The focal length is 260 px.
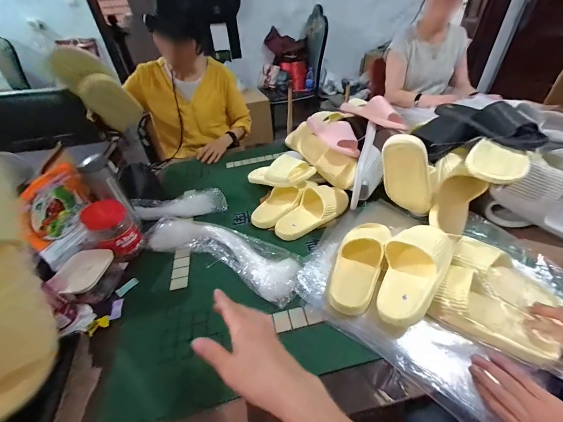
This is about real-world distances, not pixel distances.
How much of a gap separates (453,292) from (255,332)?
0.36 meters

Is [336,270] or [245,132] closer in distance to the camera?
[336,270]

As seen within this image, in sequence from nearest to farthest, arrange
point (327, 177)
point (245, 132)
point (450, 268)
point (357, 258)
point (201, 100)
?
point (450, 268), point (357, 258), point (327, 177), point (201, 100), point (245, 132)

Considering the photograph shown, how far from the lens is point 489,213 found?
2.136 feet

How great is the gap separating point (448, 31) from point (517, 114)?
3.032ft

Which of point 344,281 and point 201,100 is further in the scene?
point 201,100

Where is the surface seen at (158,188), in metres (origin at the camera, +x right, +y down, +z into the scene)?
(-0.433, -0.079, 0.894)

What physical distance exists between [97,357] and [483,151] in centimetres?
86.5

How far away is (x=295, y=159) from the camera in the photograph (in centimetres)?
68.6

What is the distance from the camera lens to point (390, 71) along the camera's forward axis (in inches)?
53.64

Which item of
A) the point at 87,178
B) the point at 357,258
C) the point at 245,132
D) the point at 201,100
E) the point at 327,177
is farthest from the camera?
the point at 245,132

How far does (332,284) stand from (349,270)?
0.05 metres

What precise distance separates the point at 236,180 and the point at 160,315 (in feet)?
1.82

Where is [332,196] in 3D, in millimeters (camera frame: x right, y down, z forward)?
(138, -39, 696)

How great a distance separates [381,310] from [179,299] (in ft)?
1.33

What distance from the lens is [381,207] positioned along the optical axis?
2.215 feet

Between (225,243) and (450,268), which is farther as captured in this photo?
(225,243)

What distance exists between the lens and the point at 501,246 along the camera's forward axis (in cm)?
53.4

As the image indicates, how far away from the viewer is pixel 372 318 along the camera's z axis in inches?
17.94

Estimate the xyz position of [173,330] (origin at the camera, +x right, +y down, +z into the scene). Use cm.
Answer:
(-20.7, 22.8, 48.8)

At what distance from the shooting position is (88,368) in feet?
1.44

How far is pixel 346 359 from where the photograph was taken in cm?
42.9

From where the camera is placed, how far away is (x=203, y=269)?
0.60 m
